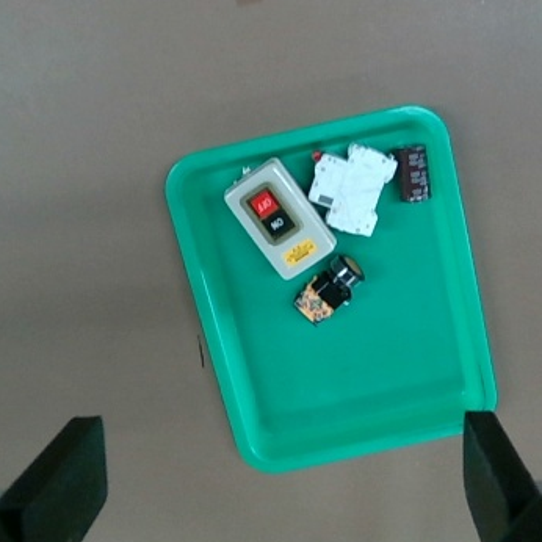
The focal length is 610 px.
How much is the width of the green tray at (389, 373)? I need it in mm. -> 266 mm
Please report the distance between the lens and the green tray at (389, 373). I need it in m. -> 0.622 m
